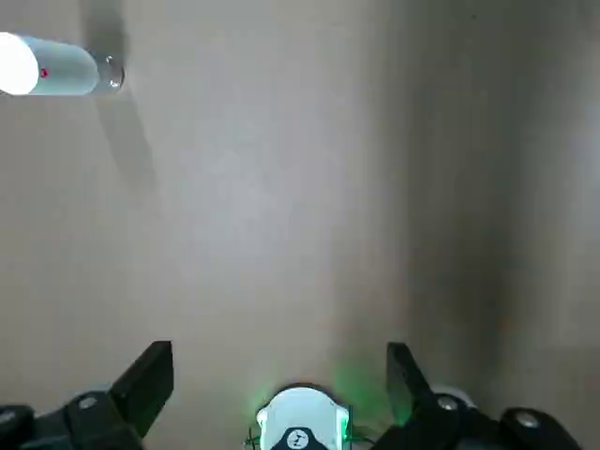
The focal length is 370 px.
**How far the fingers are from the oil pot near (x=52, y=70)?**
Approx. 16.5 inches.

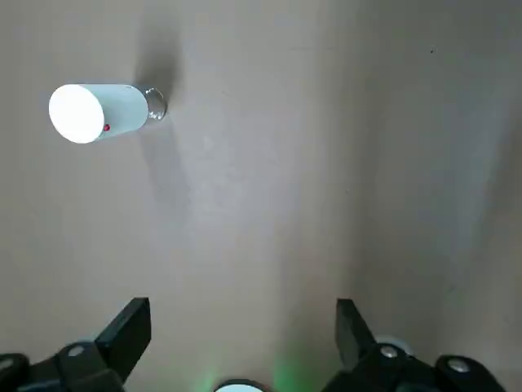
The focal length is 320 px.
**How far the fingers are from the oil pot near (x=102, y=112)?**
Approx. 10.6 inches.

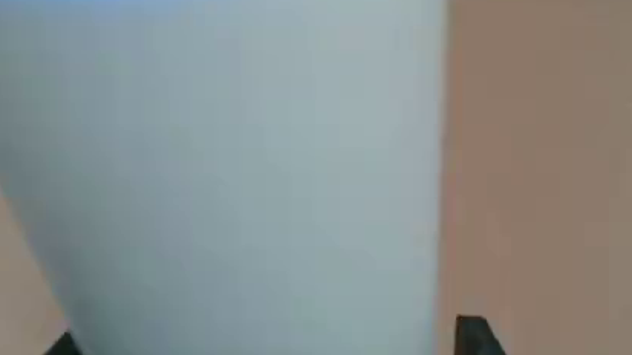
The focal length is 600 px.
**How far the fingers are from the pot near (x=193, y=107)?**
Approx. 4.1 inches.

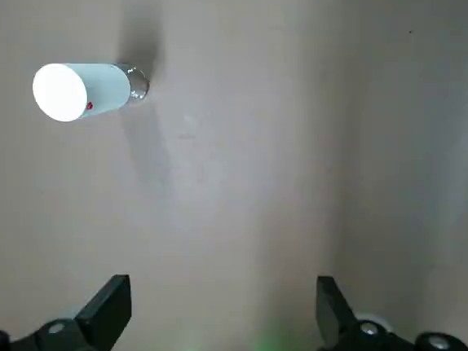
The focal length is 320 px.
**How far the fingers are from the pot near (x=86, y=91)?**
Approx. 10.7 inches.

